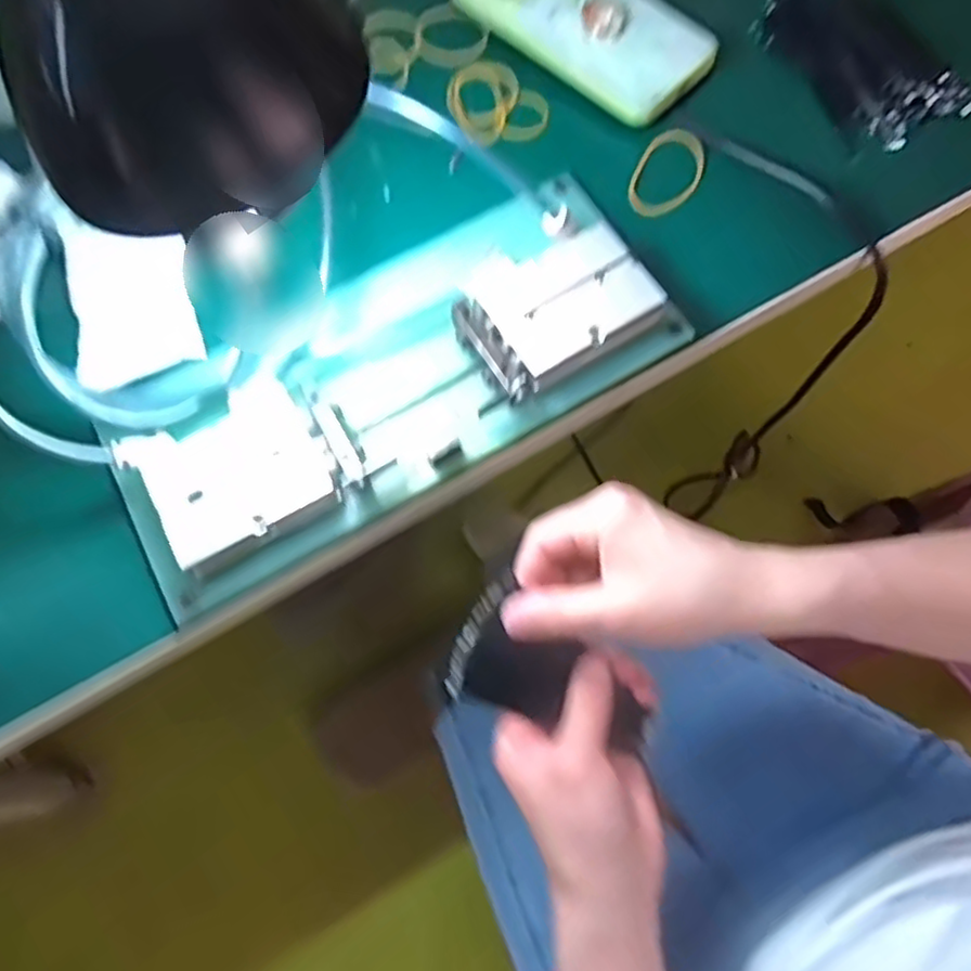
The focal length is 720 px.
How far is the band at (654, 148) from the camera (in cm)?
39.8
